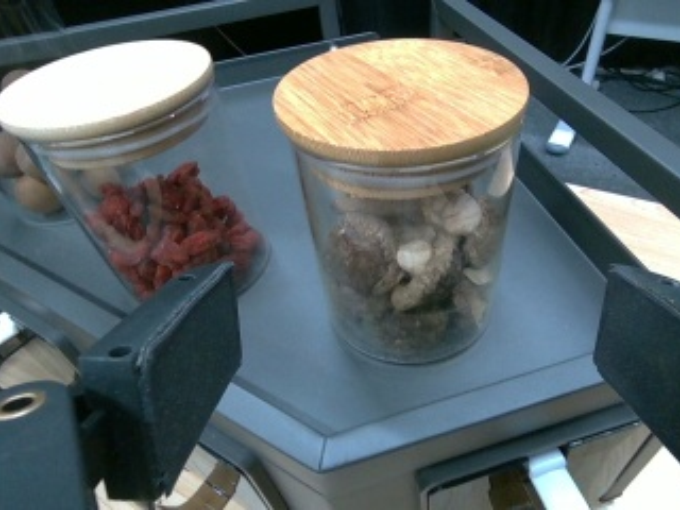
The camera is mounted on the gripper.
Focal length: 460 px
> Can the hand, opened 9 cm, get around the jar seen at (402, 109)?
Yes.
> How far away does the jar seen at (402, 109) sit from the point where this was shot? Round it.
11 cm.
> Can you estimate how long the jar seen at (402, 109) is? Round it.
10 cm.
